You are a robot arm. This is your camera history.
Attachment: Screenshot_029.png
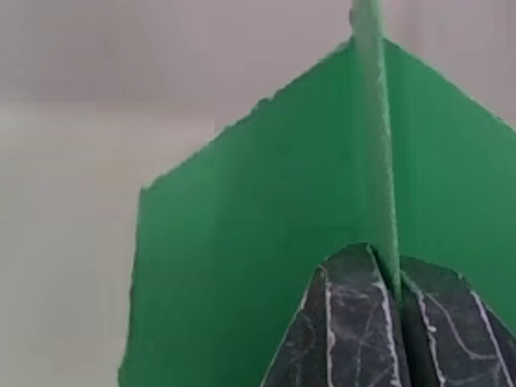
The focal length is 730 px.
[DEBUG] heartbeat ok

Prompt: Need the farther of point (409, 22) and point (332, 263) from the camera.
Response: Point (409, 22) is more distant.

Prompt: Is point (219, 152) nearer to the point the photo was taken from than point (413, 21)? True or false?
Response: True

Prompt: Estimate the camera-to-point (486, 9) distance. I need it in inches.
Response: 7.9 in or so.

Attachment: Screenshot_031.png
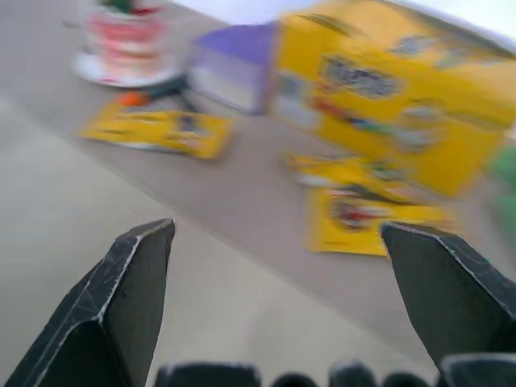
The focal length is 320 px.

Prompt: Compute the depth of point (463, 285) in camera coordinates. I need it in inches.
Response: Looks like 2.6 in.

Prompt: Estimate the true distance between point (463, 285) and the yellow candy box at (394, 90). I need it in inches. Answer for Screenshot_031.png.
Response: Around 10.8 in.

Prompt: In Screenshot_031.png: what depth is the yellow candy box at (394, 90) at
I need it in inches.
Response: 11.8 in, roughly.

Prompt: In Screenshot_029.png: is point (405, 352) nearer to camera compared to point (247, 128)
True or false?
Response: True

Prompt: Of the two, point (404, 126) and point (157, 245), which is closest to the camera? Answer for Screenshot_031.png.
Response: Point (157, 245).

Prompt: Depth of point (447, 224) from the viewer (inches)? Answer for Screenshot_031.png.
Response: It's 10.9 in away.

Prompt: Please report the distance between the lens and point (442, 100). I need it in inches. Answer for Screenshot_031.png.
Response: 11.1 in.

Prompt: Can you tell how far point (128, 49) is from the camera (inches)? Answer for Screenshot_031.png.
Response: The depth is 14.6 in.

